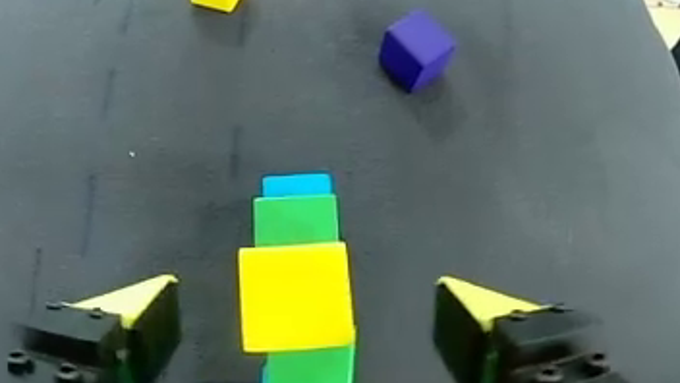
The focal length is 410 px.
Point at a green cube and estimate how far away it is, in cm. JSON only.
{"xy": [306, 219], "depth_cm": 14.6}
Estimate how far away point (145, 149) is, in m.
0.220
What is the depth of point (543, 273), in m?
0.192
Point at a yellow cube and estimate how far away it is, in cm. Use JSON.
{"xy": [296, 306], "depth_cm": 11.8}
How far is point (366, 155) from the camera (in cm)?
22.1
